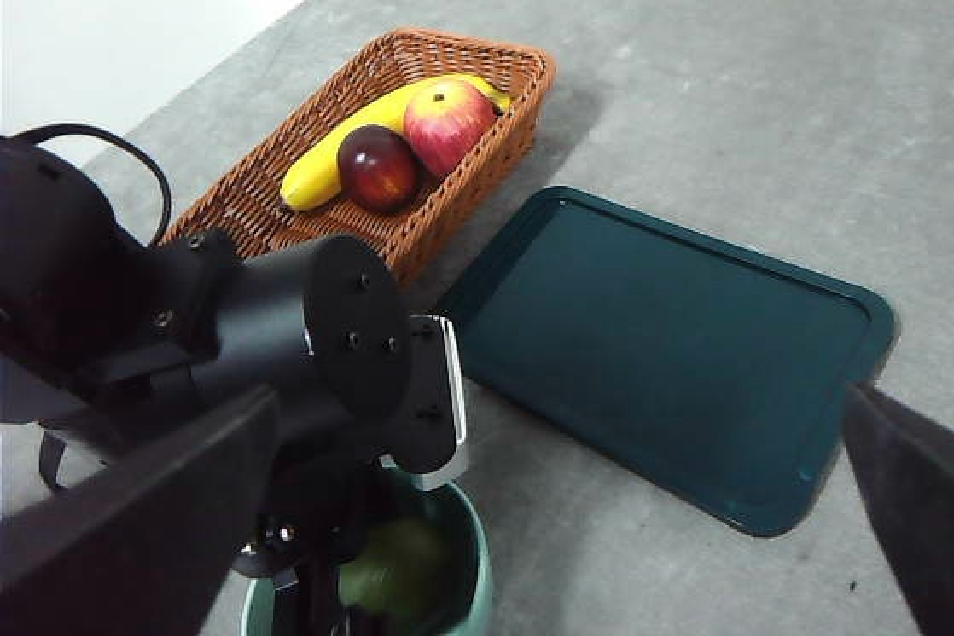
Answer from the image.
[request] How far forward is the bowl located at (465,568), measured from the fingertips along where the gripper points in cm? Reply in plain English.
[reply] In the pointing direction, the distance still to close between the jaws and the bowl is 18.3 centimetres.
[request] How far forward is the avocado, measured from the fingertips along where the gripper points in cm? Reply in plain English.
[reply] In the pointing direction, the distance still to close between the jaws and the avocado is 17.0 centimetres.
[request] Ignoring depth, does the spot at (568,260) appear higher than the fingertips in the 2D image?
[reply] Yes.
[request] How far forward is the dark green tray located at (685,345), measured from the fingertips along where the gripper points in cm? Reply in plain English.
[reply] In the pointing direction, the distance still to close between the jaws and the dark green tray is 31.0 centimetres.
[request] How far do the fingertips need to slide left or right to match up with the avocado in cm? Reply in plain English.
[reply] The left-right offset of the avocado with respect to the end effector is 7.3 centimetres to the left.
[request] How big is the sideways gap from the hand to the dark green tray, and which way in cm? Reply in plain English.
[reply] The TCP must translate sideways to align with the dark green tray, by 7.7 centimetres to the right.
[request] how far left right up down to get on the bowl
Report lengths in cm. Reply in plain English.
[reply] To center the bowl on the tool axis, the gripper moves 4.6 centimetres to the left and 21.7 centimetres down.
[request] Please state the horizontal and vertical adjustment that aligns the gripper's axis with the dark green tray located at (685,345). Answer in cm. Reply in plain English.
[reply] To line the gripper up with the dark green tray located at (685,345) in its own frame, it should move 7.7 centimetres to the right and 16.9 centimetres down.
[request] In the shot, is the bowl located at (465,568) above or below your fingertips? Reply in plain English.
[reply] The bowl located at (465,568) appears below the fingertips in the shot.
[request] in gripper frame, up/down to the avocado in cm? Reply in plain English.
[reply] The vertical component of the avocado's offset from the gripper axis, in the wrist image, is 20.4 centimetres down.
